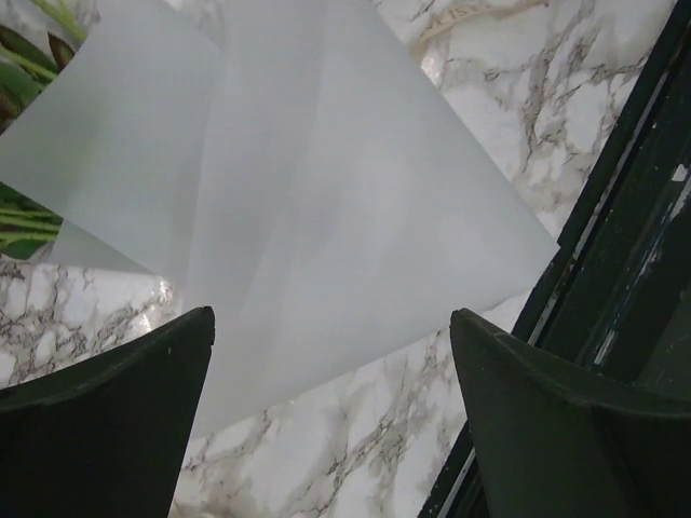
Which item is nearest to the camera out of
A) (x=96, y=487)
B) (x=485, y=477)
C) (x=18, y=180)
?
(x=96, y=487)

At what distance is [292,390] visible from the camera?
33.2cm

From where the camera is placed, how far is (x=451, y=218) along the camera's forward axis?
0.33 meters

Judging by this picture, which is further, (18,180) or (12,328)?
(12,328)

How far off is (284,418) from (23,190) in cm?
23.3

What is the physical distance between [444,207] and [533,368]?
25.0 cm

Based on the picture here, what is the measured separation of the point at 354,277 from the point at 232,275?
0.09 metres

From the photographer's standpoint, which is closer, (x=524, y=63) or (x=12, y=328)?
(x=12, y=328)

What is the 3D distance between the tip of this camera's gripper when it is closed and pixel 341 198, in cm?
17.3

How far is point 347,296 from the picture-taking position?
1.069 feet

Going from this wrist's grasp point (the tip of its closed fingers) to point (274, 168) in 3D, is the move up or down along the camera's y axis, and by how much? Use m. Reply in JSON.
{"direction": "up", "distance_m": 0.085}

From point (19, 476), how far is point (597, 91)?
1.368 ft

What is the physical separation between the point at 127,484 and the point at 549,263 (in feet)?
1.18

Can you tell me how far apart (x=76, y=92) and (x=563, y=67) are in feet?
1.13

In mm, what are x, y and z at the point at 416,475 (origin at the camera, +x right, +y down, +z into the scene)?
(61, 191, 381)

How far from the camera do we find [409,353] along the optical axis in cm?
35.1

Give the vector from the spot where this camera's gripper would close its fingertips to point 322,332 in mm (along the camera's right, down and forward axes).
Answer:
(-14, 34, 178)

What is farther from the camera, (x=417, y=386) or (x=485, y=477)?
(x=417, y=386)

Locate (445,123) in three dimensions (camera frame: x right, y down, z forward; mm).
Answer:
(73, -106, 317)

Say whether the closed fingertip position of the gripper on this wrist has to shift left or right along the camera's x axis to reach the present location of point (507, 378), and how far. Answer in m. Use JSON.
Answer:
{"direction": "right", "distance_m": 0.043}

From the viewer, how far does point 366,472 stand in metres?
0.37

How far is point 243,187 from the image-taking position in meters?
0.29

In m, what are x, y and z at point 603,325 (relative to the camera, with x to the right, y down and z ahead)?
(0.240, 0.058, 0.395)

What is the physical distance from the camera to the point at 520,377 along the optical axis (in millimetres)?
89

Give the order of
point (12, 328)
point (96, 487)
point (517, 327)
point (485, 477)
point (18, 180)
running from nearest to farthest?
1. point (96, 487)
2. point (485, 477)
3. point (18, 180)
4. point (12, 328)
5. point (517, 327)

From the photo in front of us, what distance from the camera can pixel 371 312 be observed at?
1.097 feet

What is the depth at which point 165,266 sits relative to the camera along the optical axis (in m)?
0.29
